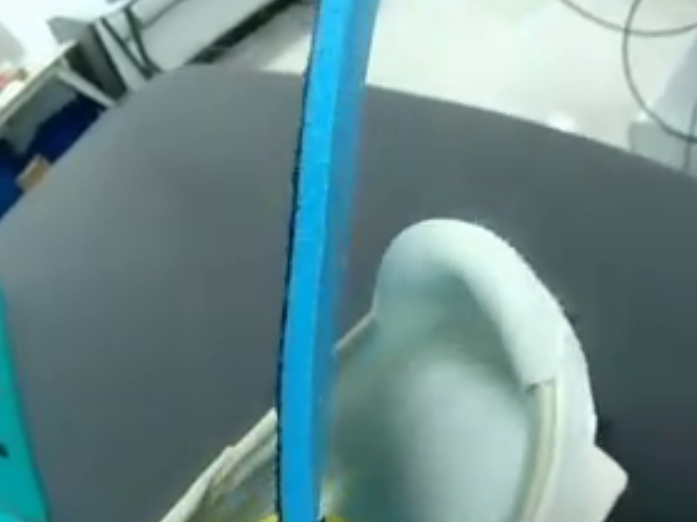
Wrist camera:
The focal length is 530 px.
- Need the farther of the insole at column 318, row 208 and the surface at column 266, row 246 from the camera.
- It would be the surface at column 266, row 246.
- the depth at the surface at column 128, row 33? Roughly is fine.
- That's 259 cm.
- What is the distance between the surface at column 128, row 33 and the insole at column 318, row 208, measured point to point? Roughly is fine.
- approx 306 cm
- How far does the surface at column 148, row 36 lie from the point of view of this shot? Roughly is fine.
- Looks like 271 cm.
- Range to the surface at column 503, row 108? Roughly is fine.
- It's 165 cm away.
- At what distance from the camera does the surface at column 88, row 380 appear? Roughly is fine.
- Somewhere near 34 cm.
